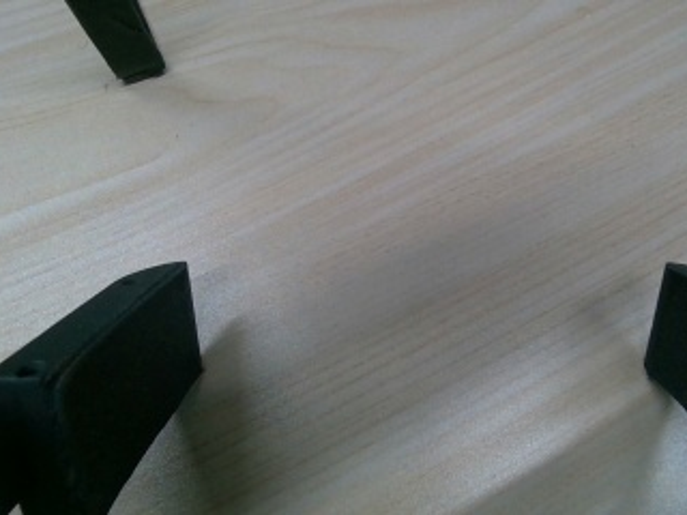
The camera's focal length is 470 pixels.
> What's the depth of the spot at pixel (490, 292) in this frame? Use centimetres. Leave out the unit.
11.2
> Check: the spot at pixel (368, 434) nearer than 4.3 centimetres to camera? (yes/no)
No.
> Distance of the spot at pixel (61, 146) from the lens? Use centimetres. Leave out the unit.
13.8
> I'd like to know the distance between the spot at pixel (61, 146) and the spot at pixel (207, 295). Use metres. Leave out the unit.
0.066
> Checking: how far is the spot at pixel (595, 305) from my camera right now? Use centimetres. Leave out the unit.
10.8
